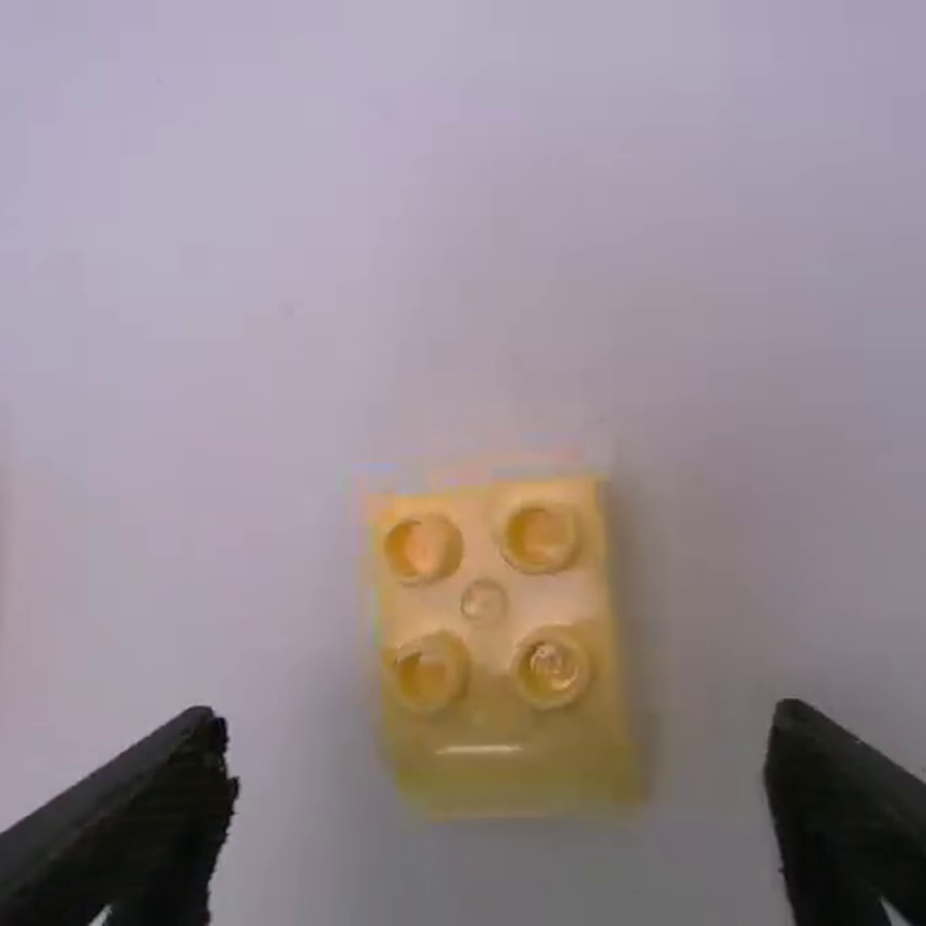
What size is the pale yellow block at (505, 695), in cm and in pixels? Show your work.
Actual span ≈ 4.3 cm
Edge pixels: (482, 485), (519, 812)
Span in pixels = sqrt((519 - 482)^2 + (812 - 485)^2) = 329 px
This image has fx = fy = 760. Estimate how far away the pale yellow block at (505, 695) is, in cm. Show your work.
Distance from the camera = focal length * actual span / span in pixels = 760 * 4.3 / 329 = 9.9 cm
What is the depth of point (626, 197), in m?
0.12
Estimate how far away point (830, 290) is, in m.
0.11
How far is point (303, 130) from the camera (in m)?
0.13
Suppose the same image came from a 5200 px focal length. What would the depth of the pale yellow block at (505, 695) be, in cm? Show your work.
Distance from the camera = focal length * actual span / span in pixels = 5200 * 4.3 / 329 = 68.0 cm
